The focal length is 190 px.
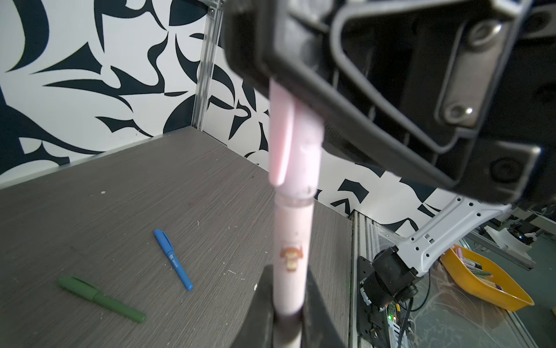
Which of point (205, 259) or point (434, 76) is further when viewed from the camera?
point (205, 259)

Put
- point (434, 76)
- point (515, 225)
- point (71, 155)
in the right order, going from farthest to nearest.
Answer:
point (515, 225), point (71, 155), point (434, 76)

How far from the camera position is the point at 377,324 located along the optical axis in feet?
1.389

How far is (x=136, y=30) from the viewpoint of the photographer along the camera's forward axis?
48.3 centimetres

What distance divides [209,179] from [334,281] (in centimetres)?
43.2

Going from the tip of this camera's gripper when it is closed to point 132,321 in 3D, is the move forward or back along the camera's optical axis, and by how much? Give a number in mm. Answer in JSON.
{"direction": "forward", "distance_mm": 197}

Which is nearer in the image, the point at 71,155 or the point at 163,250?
the point at 163,250

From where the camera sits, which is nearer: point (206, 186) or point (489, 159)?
point (489, 159)

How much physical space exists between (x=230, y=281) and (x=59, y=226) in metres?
0.320

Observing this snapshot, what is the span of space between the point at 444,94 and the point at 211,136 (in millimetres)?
882

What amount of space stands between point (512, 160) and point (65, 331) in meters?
0.465

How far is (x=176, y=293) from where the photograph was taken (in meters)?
0.341

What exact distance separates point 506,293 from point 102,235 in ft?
3.485

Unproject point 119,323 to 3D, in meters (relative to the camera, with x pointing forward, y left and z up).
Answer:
(0.284, 0.243, -0.216)

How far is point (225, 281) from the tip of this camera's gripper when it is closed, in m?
0.354

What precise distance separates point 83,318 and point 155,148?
1.428 feet

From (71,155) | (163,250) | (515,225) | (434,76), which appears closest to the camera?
(434,76)

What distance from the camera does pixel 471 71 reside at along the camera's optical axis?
0.203 ft

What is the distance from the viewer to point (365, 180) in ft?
2.306

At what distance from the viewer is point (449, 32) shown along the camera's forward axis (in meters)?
0.060

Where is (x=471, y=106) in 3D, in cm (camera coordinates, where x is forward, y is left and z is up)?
(6.3, -6.1, 1.8)

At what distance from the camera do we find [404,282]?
0.390 m

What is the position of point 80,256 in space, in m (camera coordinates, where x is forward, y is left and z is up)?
(0.328, 0.346, -0.143)

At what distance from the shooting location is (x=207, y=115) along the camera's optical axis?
822 mm

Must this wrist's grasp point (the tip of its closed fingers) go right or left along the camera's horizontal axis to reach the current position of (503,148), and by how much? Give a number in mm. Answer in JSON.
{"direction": "right", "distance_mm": 72}

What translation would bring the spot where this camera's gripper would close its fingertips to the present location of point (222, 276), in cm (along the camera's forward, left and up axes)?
(29.7, 12.5, -15.7)

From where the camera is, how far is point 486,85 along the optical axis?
2.43 inches
